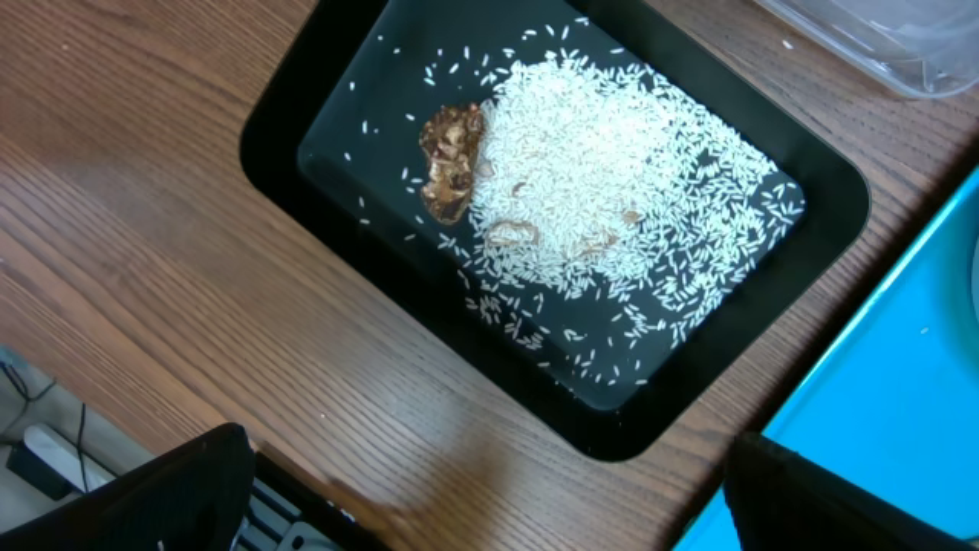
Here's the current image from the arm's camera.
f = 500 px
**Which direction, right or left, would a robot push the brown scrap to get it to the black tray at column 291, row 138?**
Left

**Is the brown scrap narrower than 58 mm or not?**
Yes

